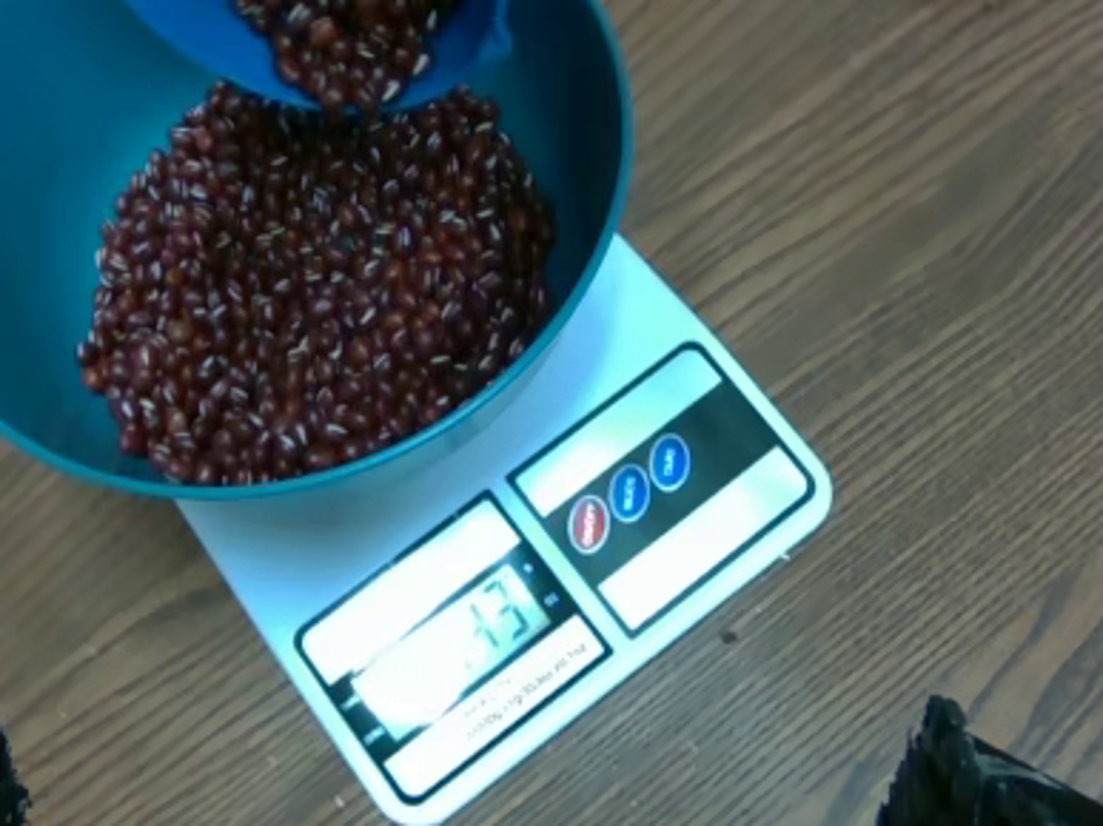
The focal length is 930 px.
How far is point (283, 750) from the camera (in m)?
0.26
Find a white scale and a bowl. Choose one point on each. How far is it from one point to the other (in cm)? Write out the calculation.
White scale: at (463, 596), depth ≈ 25.3 cm
Bowl: at (58, 98), depth ≈ 25.1 cm
Gap in the image plane ≈ 17.5 cm
Depth gap = 25.3 − 25.1 = 0.2 cm
Distance = √(gap in the image plane² + depth gap²) = √(17.5² + 0.2²) = 17.5 cm
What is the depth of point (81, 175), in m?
0.26
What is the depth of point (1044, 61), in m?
0.31
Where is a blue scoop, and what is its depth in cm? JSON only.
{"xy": [198, 18], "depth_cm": 21.1}
